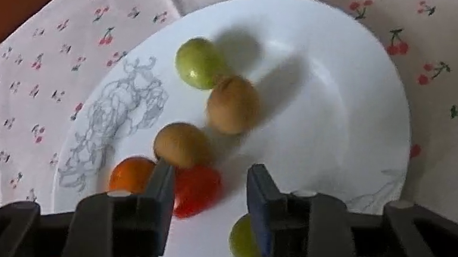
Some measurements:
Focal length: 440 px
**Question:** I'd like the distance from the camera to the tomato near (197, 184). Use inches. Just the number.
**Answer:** 8.2

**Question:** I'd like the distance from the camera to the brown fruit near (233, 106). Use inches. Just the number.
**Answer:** 8.9

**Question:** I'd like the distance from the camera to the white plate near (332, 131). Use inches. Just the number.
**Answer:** 8.2

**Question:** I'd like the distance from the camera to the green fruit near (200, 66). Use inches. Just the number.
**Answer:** 9.8

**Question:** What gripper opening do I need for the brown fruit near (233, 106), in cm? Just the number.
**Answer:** 2.8

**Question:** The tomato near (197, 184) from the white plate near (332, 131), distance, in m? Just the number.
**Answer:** 0.071

